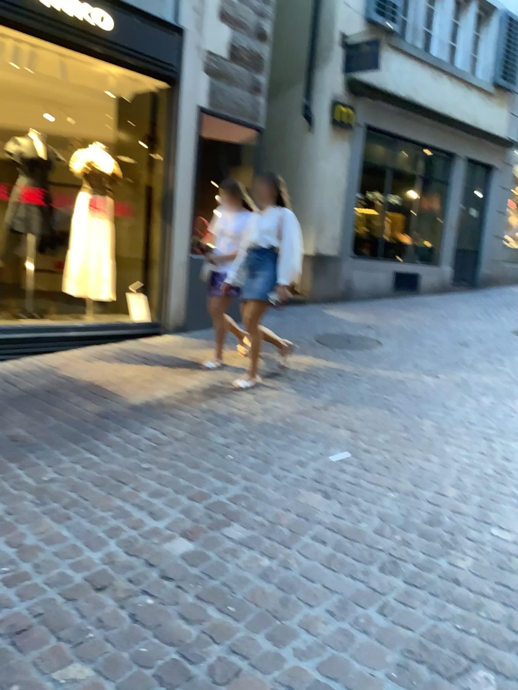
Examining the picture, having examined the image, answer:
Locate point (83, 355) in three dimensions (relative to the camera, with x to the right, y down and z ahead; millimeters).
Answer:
(-1467, 155, 4832)

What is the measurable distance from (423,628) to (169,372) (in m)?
3.05

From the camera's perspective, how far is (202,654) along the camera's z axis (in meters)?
1.62

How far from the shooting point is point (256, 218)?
430 cm

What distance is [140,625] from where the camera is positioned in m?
1.74

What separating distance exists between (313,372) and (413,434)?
1366 mm

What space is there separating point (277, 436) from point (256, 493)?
684mm

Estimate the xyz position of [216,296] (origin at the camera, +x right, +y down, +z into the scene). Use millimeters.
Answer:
(-354, -344, 4828)

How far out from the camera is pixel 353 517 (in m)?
2.38

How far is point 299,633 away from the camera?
1710mm

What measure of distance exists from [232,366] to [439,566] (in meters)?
2.81

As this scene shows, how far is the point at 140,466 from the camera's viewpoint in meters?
2.84

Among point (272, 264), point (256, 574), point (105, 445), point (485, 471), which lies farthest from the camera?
point (272, 264)

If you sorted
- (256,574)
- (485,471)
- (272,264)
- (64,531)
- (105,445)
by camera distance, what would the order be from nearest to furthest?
(256,574) → (64,531) → (485,471) → (105,445) → (272,264)

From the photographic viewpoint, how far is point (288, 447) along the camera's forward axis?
10.2ft

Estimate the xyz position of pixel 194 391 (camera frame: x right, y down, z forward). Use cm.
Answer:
(-45, 38, 403)

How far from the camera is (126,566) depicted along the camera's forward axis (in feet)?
6.65

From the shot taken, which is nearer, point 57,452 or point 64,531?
point 64,531

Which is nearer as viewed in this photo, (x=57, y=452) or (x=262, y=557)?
(x=262, y=557)

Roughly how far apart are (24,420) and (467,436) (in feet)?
8.48

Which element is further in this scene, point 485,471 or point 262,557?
point 485,471

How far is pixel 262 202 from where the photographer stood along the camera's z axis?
434cm

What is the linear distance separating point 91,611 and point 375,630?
2.86 feet
